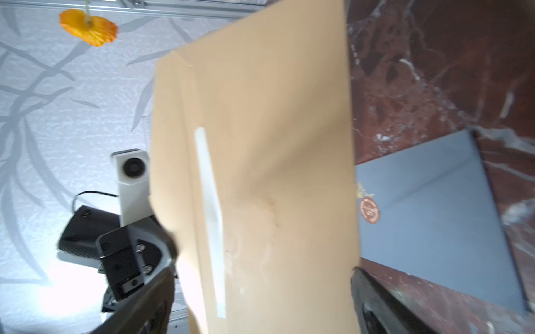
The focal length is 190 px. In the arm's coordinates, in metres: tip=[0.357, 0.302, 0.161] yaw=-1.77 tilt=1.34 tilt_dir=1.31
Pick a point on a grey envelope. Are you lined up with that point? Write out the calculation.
Grey envelope: pixel (437, 234)
Spot straight below the gripper: (486, 228)
Error right in the image: about -0.023 m
Error up in the image: about -0.025 m
Image right, in the arm's axes = (cos(yaw), sin(yaw)) = (cos(-1.77), sin(-1.77)) = (-0.198, -0.980)
Image up, in the arm's axes = (-sin(yaw), cos(yaw)) = (0.980, -0.198)
Move = error right * image right + error up * image up = -0.023 * (-0.198, -0.980) + (-0.025) * (0.980, -0.198) = (-0.020, 0.027) m
Target = tip + move = (0.357, 0.302) + (-0.020, 0.027) = (0.337, 0.329) m
Length of the move = sqrt((-0.020)^2 + 0.027^2) = 0.034 m
Lined up (within 0.02 m)? 0.034 >= 0.02, so no
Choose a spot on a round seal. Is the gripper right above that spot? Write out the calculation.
Round seal: pixel (370, 212)
Spot straight below the gripper: (486, 228)
Error right in the image: about -0.088 m
Error up in the image: about -0.049 m, ignoring height (the point only appears above the landing spot because of the viewpoint)
Image right, in the arm's axes = (cos(yaw), sin(yaw)) = (cos(-1.77), sin(-1.77)) = (-0.198, -0.980)
Image up, in the arm's axes = (-sin(yaw), cos(yaw)) = (0.980, -0.198)
Move = error right * image right + error up * image up = -0.088 * (-0.198, -0.980) + (-0.049) * (0.980, -0.198) = (-0.031, 0.096) m
Target = tip + move = (0.357, 0.302) + (-0.031, 0.096) = (0.326, 0.398) m
Length of the move = sqrt((-0.031)^2 + 0.096^2) = 0.101 m
Lined up (within 0.02 m)? 0.101 >= 0.02, so no
